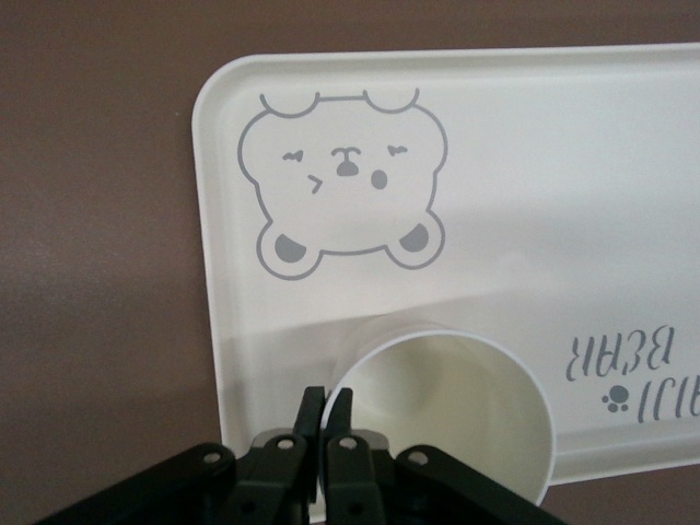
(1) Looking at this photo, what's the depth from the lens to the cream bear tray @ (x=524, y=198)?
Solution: Around 22.0 centimetres
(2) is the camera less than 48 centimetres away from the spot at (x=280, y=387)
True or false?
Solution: True
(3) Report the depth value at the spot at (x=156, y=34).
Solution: Around 20.0 centimetres
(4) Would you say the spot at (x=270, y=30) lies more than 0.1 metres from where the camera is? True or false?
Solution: True
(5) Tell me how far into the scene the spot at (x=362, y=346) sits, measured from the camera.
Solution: Around 17.9 centimetres
